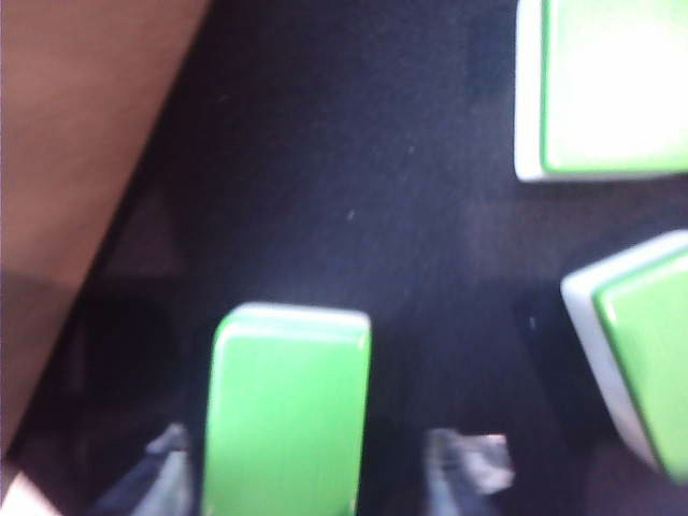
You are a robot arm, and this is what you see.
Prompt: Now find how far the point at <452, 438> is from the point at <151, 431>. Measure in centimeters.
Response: 7.5 cm

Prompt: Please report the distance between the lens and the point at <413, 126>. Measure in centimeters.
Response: 11.8 cm

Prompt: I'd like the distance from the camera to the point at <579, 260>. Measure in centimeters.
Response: 12.0 cm

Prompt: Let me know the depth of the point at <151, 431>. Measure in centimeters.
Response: 12.1 cm

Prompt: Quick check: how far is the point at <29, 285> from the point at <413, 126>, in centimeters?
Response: 9.0 cm

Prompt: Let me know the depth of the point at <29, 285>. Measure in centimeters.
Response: 9.7 cm

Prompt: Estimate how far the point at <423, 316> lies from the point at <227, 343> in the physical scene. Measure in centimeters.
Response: 4.8 cm

